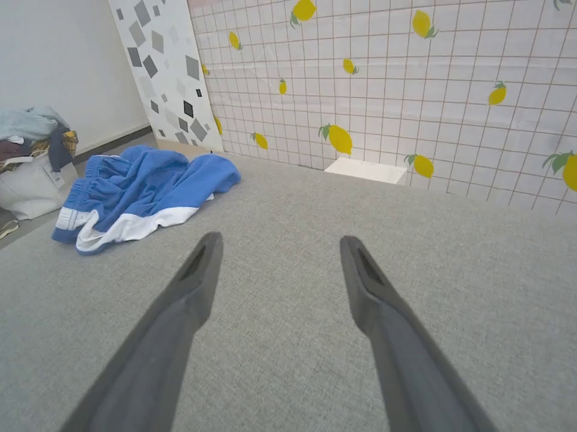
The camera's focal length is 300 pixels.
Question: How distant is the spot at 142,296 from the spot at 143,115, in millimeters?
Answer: approximately 1969mm

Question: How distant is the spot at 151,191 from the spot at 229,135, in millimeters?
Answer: approximately 913mm

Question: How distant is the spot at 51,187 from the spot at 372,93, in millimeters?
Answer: approximately 1334mm

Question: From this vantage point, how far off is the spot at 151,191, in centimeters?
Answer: approximately 38.4cm

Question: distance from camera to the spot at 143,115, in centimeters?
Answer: approximately 189.1cm

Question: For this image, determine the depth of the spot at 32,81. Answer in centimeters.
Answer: approximately 138.9cm

